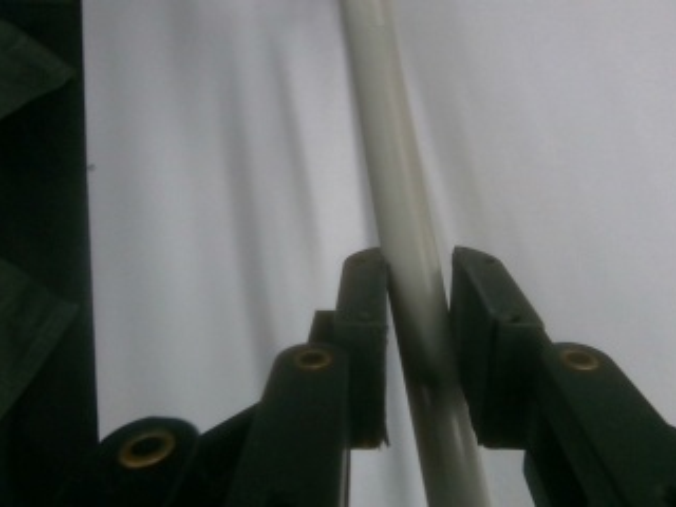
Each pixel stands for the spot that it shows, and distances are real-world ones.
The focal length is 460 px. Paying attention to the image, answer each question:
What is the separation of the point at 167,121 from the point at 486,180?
0.17m

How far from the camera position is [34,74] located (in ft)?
1.03

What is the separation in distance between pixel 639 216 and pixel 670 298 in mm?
48

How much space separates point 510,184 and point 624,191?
0.07 m

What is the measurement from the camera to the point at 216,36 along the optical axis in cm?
25.1

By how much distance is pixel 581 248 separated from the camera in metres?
0.24

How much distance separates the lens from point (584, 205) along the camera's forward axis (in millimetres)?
243

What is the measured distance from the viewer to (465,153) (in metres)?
0.25

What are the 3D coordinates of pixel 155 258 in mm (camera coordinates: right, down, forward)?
(-83, 2, 218)

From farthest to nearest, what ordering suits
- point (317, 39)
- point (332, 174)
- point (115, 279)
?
point (317, 39), point (332, 174), point (115, 279)

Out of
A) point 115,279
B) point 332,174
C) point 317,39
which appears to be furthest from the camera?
point 317,39

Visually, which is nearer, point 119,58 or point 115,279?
point 115,279

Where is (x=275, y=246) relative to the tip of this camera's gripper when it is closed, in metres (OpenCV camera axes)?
(-0.047, -0.010, 0.113)

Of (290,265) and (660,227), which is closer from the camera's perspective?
(290,265)

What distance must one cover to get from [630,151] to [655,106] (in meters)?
0.04

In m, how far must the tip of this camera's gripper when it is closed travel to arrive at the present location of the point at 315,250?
0.12

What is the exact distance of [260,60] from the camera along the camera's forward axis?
249 millimetres

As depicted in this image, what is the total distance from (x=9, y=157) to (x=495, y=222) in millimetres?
286

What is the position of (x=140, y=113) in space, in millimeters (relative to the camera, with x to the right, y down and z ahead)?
(-97, -70, 236)

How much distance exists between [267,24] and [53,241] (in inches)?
6.74

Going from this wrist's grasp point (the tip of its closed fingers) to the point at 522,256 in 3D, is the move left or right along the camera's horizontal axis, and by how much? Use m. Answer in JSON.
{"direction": "right", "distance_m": 0.078}

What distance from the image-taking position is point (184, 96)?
241 mm

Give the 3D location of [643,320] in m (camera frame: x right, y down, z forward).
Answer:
(0.161, 0.035, 0.229)

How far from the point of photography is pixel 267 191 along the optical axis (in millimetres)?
231

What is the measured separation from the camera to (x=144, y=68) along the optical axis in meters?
0.24

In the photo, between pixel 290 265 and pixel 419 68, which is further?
pixel 419 68

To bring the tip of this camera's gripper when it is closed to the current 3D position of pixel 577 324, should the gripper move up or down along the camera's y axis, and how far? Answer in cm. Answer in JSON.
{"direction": "down", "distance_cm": 3.0}
